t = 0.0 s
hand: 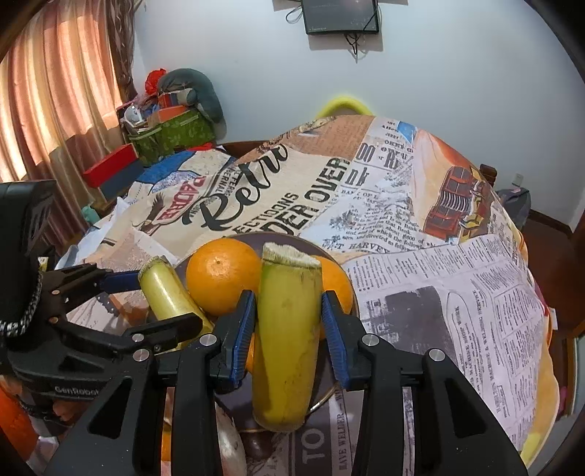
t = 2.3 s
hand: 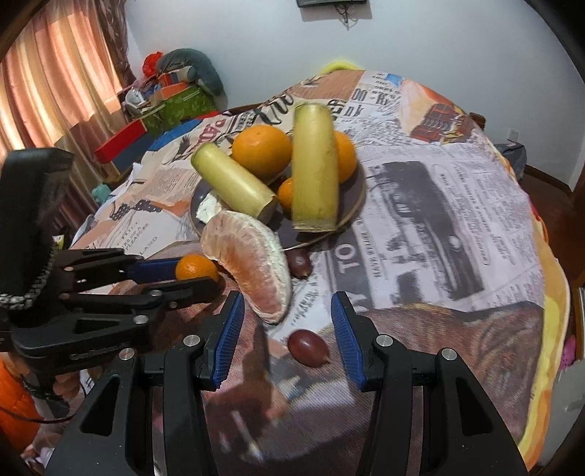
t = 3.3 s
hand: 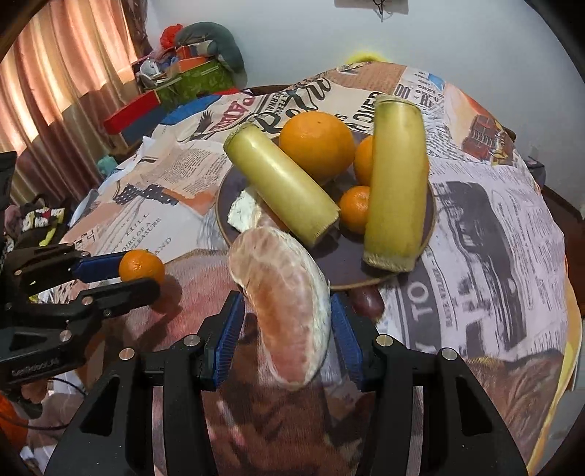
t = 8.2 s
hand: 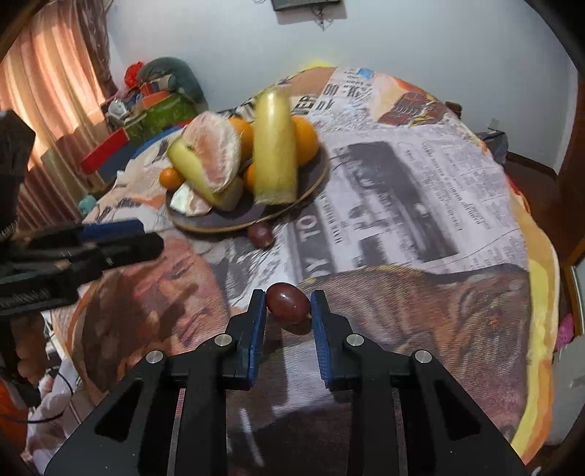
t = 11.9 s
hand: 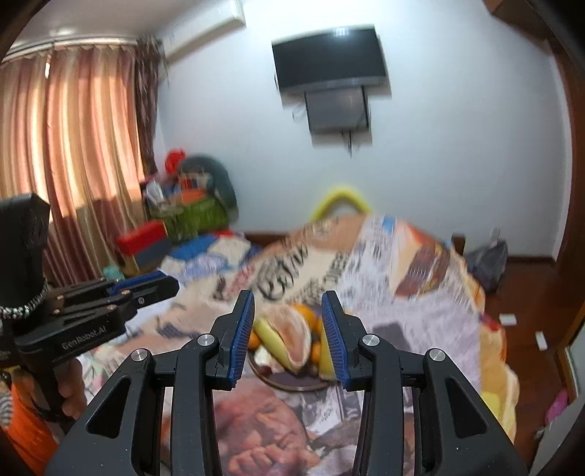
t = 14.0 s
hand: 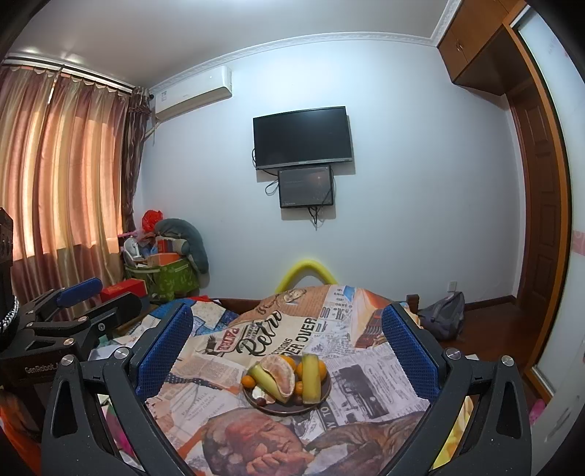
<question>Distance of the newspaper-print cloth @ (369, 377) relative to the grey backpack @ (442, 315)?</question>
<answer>121.7 centimetres</answer>
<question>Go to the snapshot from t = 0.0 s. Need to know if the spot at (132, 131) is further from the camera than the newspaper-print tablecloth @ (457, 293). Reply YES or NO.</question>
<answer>YES</answer>
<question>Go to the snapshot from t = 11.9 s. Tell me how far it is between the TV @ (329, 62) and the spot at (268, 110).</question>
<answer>57.6 centimetres</answer>
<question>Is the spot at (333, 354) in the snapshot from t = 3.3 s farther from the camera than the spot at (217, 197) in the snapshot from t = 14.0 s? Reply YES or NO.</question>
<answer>NO</answer>
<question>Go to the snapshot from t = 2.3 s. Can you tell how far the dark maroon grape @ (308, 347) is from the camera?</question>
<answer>12.2 centimetres</answer>
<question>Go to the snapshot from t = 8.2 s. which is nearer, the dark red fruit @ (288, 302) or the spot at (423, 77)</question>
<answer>the dark red fruit @ (288, 302)</answer>
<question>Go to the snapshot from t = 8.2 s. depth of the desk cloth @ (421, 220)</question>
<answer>16.6 centimetres</answer>
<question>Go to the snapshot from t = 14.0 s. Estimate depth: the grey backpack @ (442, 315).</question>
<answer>123.1 centimetres</answer>
